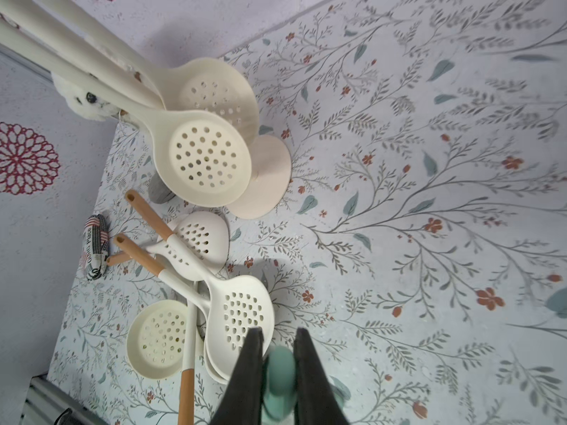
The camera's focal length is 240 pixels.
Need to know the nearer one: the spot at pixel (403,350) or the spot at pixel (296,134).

The spot at pixel (403,350)

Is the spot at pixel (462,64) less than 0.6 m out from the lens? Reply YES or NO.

YES

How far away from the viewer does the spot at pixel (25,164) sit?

Approx. 0.604 m

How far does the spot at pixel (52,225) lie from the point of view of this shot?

Approx. 0.647 m

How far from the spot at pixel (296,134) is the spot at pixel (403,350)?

Approx. 0.301 m

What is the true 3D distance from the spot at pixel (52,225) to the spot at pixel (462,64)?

Approx. 0.953 m

